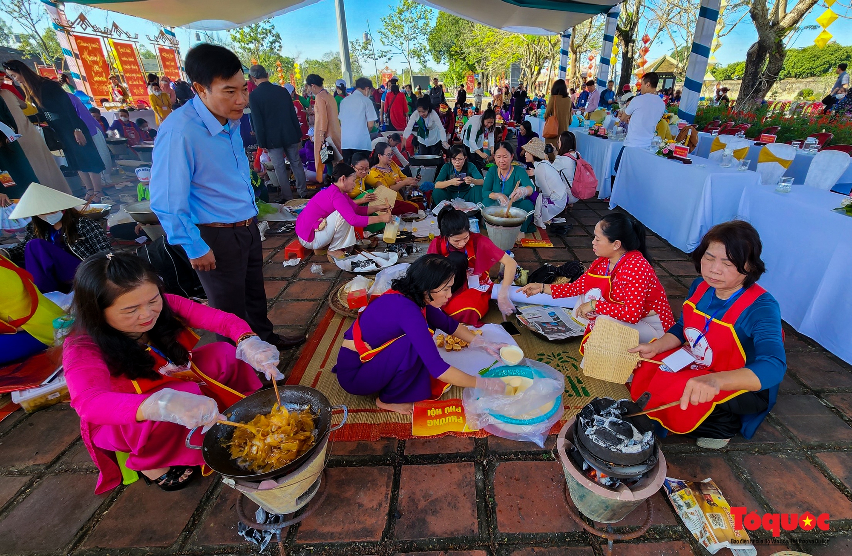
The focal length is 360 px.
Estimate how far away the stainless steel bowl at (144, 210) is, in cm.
382.8
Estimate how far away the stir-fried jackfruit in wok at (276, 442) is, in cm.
149.7
